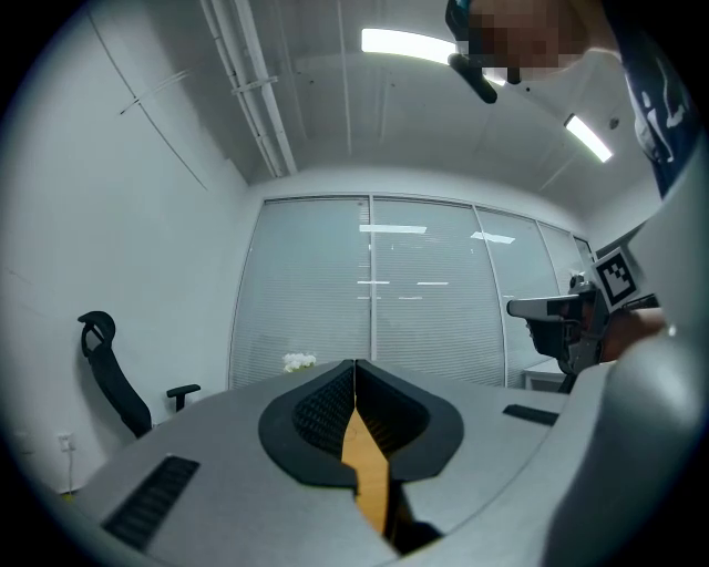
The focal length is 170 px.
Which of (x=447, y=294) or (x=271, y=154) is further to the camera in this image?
(x=271, y=154)

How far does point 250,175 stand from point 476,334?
2824 millimetres

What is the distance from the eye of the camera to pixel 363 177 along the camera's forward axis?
5.253 ft

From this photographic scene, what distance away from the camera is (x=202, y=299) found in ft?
3.370

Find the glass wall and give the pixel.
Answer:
(378, 299)

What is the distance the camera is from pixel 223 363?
1.050 m

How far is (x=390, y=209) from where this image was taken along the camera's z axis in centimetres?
147.6

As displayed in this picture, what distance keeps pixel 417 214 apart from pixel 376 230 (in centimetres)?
45.4

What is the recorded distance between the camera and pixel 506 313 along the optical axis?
114.8cm

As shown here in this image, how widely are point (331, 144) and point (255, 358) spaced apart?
2523mm

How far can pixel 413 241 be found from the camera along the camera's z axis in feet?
4.476

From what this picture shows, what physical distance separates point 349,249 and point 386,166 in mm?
1161

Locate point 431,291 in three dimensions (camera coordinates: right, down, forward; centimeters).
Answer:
(59.5, 8.5, 122.3)

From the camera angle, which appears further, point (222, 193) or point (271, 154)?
point (271, 154)

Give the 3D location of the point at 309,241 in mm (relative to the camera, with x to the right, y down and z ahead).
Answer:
(-379, -331, 1376)

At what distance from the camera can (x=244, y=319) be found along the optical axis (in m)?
1.176

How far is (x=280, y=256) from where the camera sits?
4.393 ft

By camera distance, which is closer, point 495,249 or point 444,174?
point 495,249
